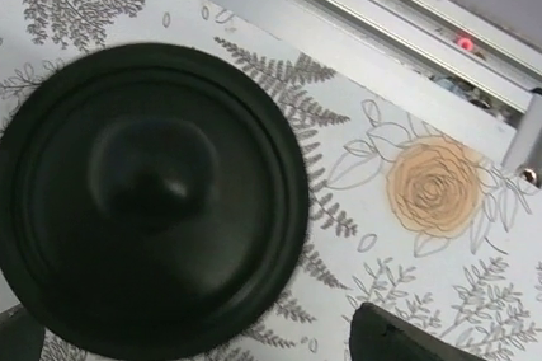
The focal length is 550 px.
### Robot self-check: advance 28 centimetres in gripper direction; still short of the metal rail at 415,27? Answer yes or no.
No

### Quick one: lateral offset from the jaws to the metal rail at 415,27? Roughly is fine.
Right 0.10 metres

